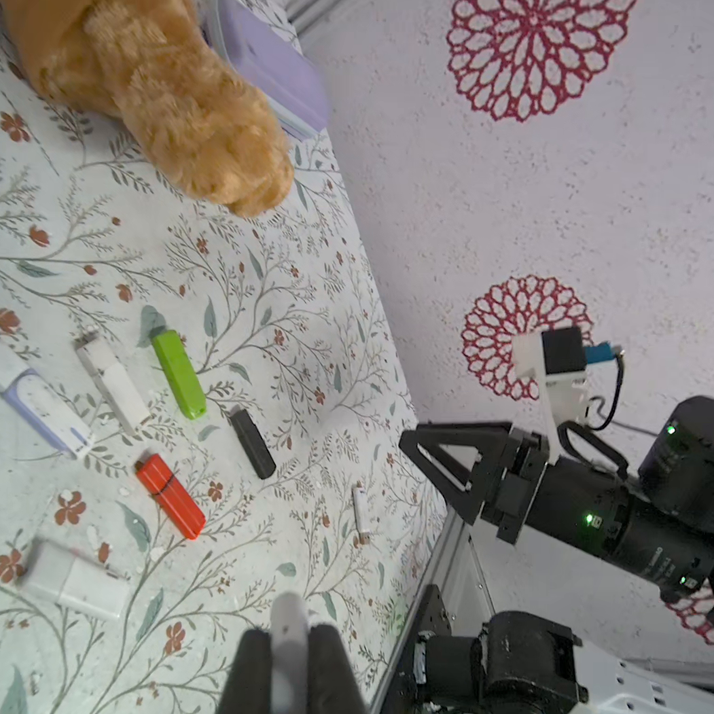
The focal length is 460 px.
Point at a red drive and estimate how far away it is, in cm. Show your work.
Location: (157, 476)
Opposite edges: (145, 461), (200, 533)
Size in the image = √((200 − 145)² + (533 − 461)²) = 91 px
True size ≈ 5.7 cm
Depth = focal length × true size ÷ size in the image = 460 × 5.7 ÷ 91 = 28.8 cm
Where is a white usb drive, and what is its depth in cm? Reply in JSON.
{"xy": [98, 357], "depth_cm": 26.9}
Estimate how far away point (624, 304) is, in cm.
62.0
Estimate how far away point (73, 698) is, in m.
0.222
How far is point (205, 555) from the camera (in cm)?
30.9
